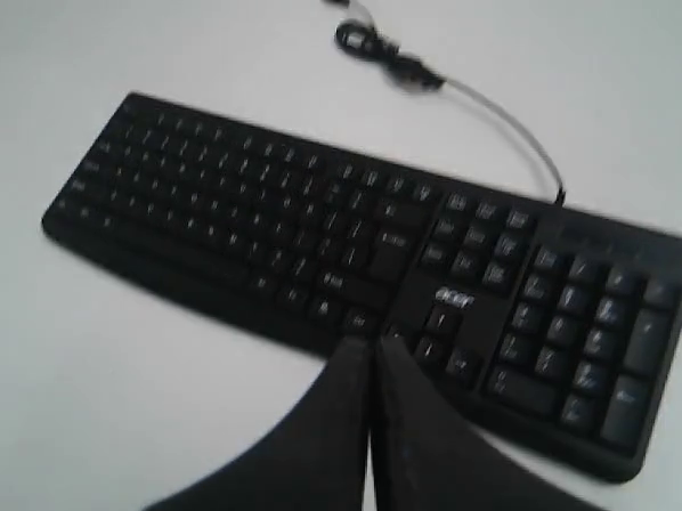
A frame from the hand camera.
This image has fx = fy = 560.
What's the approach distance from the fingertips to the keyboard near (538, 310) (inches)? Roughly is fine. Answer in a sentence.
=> Along the tool axis, the keyboard near (538, 310) sits beyond the tool tip by 7 inches.
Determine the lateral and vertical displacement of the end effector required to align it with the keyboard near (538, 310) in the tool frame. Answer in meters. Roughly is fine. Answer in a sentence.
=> Aligning the claw with the keyboard near (538, 310) in the gripper's frame takes 0.10 meters to the right and 0.07 meters down.
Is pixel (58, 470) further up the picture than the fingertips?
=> No.
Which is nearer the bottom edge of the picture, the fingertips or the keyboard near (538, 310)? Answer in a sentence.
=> The fingertips are closer to the bottom edge than the keyboard near (538, 310).
